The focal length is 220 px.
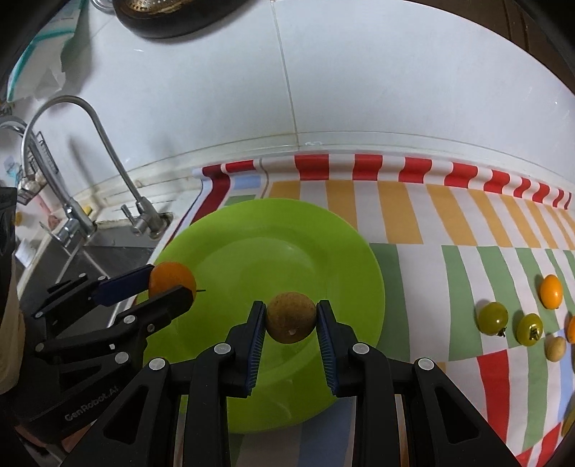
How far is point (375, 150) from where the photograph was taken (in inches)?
9.60

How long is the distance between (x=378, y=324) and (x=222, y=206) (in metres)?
0.236

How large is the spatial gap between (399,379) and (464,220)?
232 millimetres

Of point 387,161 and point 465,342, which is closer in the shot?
point 465,342

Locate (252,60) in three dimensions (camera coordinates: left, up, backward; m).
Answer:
(0.045, 0.218, -0.187)

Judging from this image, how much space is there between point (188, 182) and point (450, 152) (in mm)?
398

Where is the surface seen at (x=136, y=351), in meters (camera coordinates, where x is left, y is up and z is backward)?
(0.071, -0.048, -0.075)

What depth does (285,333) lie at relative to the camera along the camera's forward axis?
0.105 meters

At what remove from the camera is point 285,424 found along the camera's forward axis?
10.1cm

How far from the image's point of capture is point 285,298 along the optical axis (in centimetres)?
11.2

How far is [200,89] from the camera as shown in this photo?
21.8 centimetres

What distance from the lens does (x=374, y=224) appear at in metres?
0.219

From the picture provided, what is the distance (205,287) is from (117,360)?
13.2 cm

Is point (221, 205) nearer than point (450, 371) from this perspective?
No

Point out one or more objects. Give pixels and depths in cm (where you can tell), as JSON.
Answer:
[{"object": "striped mat", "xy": [406, 216], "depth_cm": 22.0}, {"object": "small orange tomato", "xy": [551, 291]}, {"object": "pale round fruit", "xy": [555, 347]}, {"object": "brownish round fruit", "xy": [290, 317], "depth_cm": 10.5}]

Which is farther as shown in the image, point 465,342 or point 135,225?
point 135,225

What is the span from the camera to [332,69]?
18.6cm

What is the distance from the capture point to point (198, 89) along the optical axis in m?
0.218
